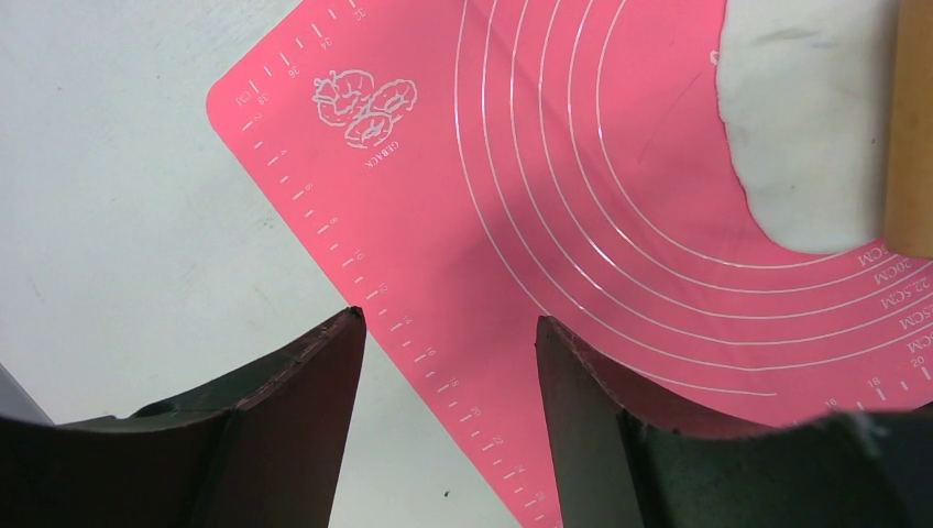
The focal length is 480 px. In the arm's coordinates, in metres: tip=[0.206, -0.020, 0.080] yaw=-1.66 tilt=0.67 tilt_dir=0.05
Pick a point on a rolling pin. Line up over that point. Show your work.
Rolling pin: at (908, 208)
Where the gripper would land: (472, 270)
Offset right in the picture ≈ 0.160 m
Offset up in the picture ≈ 0.033 m
Picture right, in the arm's axes = (cos(yaw), sin(yaw)) = (cos(-1.66), sin(-1.66)) = (-0.089, -0.996)
Picture up, in the arm's axes = (-sin(yaw), cos(yaw)) = (0.996, -0.089)
Move = offset right × picture right + offset up × picture up = 0.160 × (-0.089, -0.996) + 0.033 × (0.996, -0.089) = (0.019, -0.162) m
Goal = tip + move = (0.206, -0.020) + (0.019, -0.162) = (0.225, -0.182) m
Distance to move = √(0.019² + (-0.162)²) = 0.163 m
Lined up to begin with (within 0.02 m)? 0.163 ≥ 0.02, so no
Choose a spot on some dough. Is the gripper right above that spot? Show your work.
Dough: at (804, 74)
Where the gripper would land: (472, 270)
Offset right in the picture ≈ 0.131 m
Offset up in the picture ≈ 0.083 m
Picture right, in the arm's axes = (cos(yaw), sin(yaw)) = (cos(-1.66), sin(-1.66)) = (-0.089, -0.996)
Picture up, in the arm's axes = (-sin(yaw), cos(yaw)) = (0.996, -0.089)
Move = offset right × picture right + offset up × picture up = 0.131 × (-0.089, -0.996) + 0.083 × (0.996, -0.089) = (0.071, -0.138) m
Goal = tip + move = (0.206, -0.020) + (0.071, -0.138) = (0.277, -0.158) m
Distance to move = √(0.071² + (-0.138)²) = 0.155 m
Lined up (within 0.02 m)? 0.155 ≥ 0.02, so no
